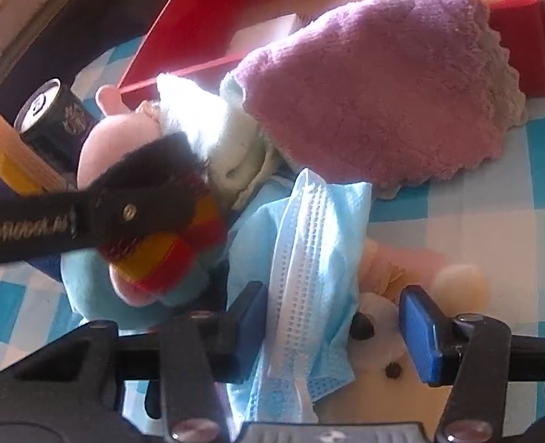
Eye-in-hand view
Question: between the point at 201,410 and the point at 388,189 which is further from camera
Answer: the point at 388,189

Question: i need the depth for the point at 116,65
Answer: 20 inches

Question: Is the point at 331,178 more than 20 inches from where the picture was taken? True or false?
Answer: false

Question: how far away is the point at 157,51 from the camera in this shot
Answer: 13 inches

